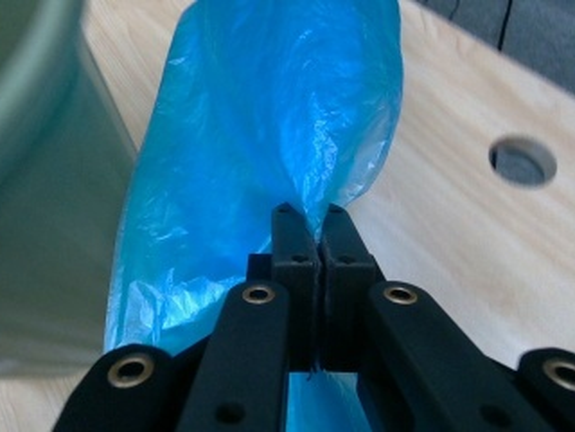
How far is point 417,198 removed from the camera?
0.30 meters

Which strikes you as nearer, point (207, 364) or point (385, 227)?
point (207, 364)

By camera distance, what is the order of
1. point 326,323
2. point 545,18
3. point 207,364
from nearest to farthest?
point 207,364, point 326,323, point 545,18

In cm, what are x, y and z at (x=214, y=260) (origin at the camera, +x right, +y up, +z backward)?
(-2.2, -1.3, -11.7)

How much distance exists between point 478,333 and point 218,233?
8.24 inches

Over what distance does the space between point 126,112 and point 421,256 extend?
286 mm

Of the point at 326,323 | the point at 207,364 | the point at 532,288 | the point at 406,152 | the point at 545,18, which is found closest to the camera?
the point at 207,364

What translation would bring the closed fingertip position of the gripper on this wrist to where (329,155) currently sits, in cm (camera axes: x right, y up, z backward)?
(0.9, 2.4, -0.2)

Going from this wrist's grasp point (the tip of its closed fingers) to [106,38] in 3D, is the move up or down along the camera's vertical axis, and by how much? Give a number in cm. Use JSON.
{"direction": "up", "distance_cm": 19.8}

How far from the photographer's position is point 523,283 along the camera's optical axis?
0.27 metres

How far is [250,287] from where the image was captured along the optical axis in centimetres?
7.4

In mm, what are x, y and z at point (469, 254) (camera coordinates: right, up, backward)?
(128, -27, -282)

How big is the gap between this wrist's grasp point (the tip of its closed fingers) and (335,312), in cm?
3.7

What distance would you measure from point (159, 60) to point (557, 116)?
0.37 m

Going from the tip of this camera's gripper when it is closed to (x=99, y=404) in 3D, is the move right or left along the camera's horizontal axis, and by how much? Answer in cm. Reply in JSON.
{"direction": "left", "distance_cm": 2.8}

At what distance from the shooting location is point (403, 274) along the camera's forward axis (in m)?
0.28

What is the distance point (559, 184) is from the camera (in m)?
0.30

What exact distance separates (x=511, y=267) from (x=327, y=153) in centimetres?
22.2

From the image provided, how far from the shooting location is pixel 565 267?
27.5 cm

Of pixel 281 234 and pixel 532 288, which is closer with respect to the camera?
pixel 281 234

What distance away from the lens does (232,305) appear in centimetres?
6.9

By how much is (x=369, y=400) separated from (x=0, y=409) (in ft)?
0.92

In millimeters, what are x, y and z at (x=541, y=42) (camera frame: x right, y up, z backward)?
(779, 533, -1233)

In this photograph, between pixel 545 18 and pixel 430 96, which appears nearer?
pixel 430 96

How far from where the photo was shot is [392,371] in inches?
2.41

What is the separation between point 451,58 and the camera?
372 millimetres
